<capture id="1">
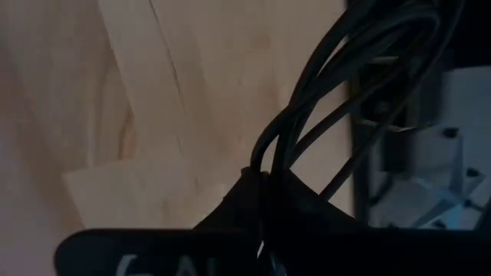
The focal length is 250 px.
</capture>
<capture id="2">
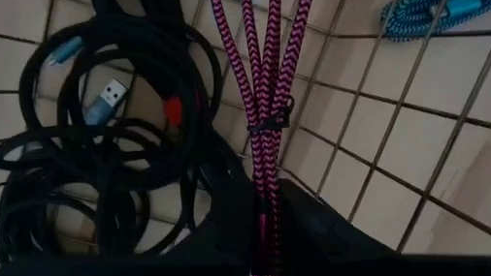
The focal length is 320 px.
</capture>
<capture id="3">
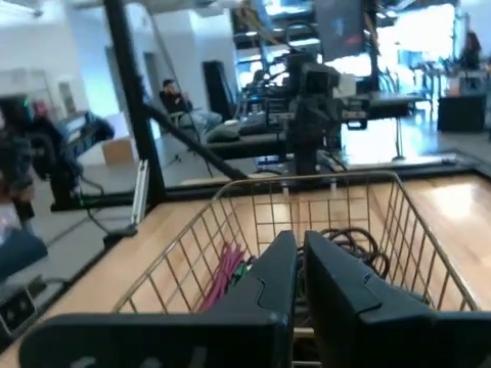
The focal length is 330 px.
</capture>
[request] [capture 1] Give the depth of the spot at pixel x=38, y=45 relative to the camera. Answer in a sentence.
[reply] It's 131 mm away.
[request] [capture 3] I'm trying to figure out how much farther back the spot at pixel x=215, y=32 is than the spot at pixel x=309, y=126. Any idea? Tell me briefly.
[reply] Roughly 4575 mm farther from the camera.
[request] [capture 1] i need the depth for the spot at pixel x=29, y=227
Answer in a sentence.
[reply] Its depth is about 151 mm.
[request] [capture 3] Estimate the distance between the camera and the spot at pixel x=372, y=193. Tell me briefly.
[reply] 675 mm, roughly.
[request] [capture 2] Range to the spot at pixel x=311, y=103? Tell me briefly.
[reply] Approximately 193 mm.
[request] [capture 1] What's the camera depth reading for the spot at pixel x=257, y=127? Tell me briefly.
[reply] Roughly 182 mm.
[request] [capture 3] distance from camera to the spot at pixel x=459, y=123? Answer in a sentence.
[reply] It's about 4557 mm away.
